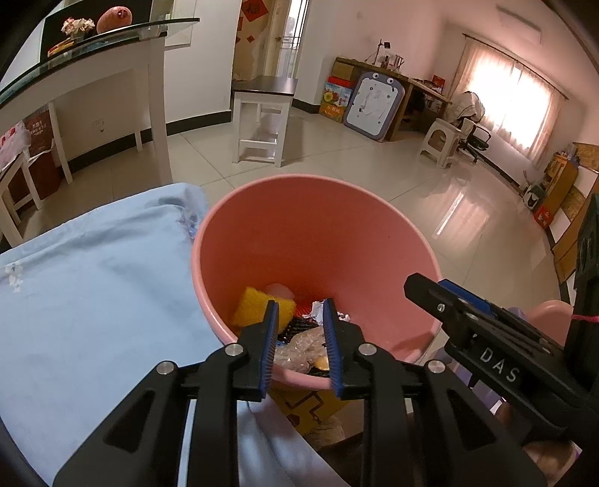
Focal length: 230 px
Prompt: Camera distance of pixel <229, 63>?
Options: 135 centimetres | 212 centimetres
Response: 135 centimetres

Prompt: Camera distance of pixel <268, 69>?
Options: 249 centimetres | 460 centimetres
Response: 249 centimetres

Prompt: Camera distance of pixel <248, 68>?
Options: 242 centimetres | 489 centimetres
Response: 242 centimetres

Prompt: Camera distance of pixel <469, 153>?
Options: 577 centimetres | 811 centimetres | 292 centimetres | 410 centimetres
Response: 292 centimetres

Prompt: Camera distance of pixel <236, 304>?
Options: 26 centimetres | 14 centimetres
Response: 26 centimetres

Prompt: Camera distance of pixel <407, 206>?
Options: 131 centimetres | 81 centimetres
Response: 131 centimetres

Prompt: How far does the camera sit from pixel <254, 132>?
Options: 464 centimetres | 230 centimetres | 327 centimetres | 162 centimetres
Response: 162 centimetres

